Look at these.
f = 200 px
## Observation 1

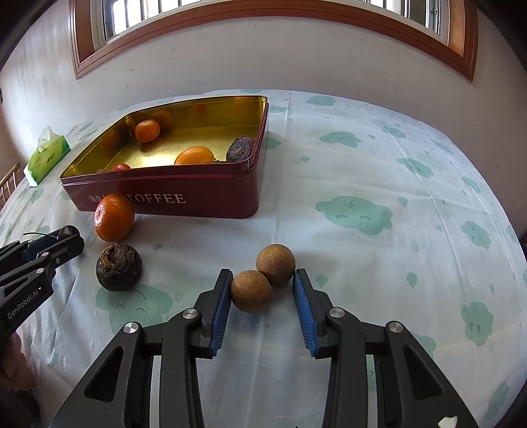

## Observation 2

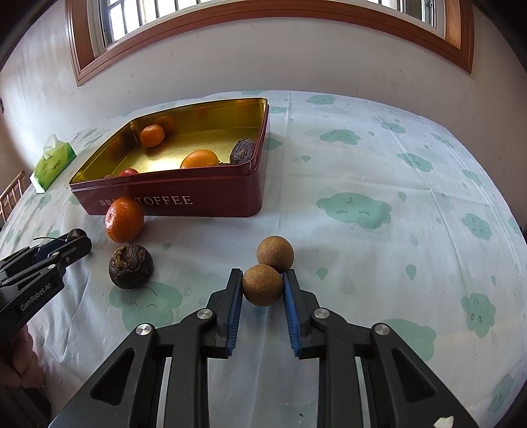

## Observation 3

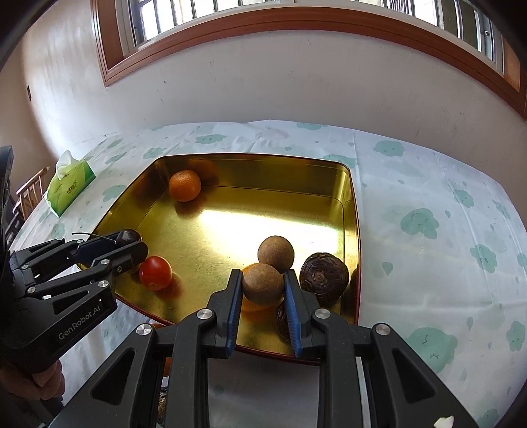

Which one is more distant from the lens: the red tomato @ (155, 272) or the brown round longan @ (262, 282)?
red tomato

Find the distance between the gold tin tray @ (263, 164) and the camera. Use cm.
21.4

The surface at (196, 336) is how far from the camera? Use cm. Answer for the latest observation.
6.3

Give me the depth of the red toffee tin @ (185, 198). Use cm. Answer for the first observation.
14.8

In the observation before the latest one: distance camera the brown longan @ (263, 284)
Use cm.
10.5

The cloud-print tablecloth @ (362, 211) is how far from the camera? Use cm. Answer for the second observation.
16.8

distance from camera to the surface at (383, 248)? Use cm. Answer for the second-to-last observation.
14.3

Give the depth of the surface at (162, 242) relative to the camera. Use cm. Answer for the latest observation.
20.2

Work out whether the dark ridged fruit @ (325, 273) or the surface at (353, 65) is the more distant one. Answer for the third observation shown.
surface at (353, 65)

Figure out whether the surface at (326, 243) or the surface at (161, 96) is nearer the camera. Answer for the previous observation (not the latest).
surface at (326, 243)

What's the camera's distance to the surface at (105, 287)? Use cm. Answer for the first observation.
10.6

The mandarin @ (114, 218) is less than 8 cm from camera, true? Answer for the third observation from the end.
No

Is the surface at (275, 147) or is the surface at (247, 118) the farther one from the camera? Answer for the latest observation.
surface at (247, 118)

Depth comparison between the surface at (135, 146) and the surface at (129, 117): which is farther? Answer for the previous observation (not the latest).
surface at (129, 117)

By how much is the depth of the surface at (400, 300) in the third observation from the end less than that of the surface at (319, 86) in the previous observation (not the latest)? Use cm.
36.1

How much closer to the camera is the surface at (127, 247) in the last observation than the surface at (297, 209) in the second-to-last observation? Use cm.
4.1

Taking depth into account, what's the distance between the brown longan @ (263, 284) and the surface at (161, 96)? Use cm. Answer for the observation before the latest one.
74.8

